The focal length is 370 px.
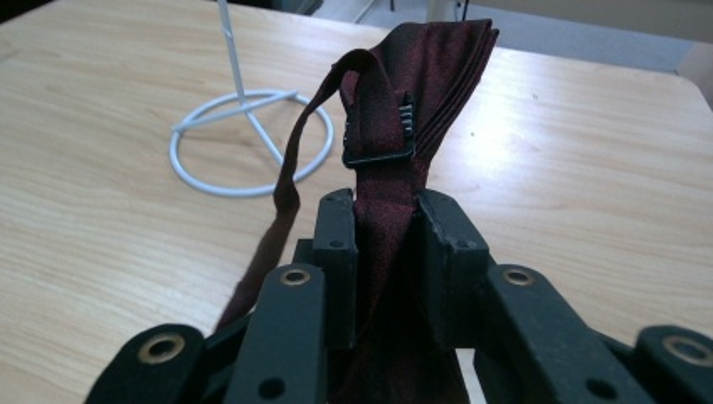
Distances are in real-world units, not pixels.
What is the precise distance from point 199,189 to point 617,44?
2410mm

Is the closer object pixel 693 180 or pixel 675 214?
pixel 675 214

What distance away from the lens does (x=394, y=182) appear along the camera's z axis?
0.099 metres

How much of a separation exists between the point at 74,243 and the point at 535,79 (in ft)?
1.445

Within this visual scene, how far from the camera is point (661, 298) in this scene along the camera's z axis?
0.226 m

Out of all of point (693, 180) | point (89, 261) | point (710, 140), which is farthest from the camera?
point (710, 140)

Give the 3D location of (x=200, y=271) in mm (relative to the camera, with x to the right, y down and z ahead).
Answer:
(-98, 45, 231)

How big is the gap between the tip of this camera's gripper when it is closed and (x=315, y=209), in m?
0.159

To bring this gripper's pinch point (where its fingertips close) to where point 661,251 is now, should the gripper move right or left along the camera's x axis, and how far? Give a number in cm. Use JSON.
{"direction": "right", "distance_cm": 20.1}

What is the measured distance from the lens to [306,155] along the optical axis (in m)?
0.303

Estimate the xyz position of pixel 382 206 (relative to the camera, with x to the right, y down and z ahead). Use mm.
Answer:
(7, 1, 97)

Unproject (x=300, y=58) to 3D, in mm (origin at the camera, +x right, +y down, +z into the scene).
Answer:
(-62, -160, 407)

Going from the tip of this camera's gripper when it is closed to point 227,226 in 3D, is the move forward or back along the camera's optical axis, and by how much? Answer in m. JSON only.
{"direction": "forward", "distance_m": 0.142}

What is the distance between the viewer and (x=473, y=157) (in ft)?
1.011

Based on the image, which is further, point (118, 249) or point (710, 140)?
point (710, 140)

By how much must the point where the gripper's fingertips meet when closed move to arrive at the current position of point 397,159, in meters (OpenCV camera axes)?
(0.002, -0.018, -0.014)

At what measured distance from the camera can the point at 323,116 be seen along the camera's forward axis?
0.331m

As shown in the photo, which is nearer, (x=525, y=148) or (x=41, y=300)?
(x=41, y=300)

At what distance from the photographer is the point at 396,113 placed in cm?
9.9

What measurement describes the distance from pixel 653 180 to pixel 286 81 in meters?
0.338

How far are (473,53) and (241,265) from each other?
0.189 m

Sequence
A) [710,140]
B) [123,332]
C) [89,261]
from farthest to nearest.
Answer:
[710,140] > [89,261] > [123,332]

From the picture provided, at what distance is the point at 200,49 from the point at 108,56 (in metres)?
0.099

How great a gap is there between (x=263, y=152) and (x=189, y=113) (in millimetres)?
90

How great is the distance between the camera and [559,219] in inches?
10.46

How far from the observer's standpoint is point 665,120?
349 millimetres

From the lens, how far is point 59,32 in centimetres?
43.8
